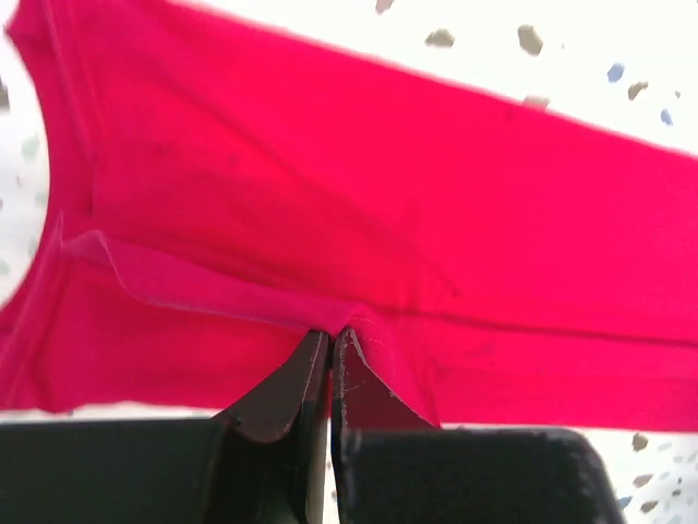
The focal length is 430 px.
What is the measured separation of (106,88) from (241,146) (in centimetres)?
6.9

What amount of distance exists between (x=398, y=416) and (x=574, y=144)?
0.894ft

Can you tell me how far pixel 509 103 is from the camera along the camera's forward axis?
0.266m

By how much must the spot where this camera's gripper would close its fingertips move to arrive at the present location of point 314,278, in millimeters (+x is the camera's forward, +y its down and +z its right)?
(104, -16, -16)

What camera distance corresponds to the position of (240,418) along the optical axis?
73mm

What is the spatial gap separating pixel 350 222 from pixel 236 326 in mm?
90

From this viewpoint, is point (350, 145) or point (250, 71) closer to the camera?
point (250, 71)

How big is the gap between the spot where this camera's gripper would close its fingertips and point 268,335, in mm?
111

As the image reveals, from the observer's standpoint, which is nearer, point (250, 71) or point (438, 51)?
point (250, 71)

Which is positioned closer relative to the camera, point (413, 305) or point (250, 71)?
point (250, 71)

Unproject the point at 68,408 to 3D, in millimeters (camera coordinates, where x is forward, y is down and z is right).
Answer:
(223, 76, -153)

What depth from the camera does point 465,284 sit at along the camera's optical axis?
0.280m

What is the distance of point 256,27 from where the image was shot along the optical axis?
22.0 centimetres

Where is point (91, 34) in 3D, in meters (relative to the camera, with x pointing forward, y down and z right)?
(0.198, -0.109, -0.125)

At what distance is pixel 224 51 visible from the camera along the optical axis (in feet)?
0.709

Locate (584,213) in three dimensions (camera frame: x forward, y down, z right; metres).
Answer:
(0.295, -0.036, 0.159)

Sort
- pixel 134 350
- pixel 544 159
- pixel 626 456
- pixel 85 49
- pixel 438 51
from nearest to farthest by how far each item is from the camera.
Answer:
pixel 85 49 < pixel 134 350 < pixel 438 51 < pixel 544 159 < pixel 626 456

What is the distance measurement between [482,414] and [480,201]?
15.0 cm

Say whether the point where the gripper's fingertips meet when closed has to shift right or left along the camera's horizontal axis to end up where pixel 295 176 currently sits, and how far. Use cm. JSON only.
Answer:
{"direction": "left", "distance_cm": 2.6}

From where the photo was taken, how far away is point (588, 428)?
33.2cm

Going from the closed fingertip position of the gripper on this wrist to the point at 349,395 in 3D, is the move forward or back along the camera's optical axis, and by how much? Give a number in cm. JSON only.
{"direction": "back", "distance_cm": 6.2}

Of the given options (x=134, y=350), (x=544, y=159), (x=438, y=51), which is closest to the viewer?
(x=134, y=350)

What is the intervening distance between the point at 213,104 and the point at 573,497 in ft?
0.760

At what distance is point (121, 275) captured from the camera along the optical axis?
205mm

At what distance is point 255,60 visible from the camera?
0.727ft

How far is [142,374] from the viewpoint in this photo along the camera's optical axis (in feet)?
0.762

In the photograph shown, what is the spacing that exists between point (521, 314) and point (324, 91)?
0.642ft
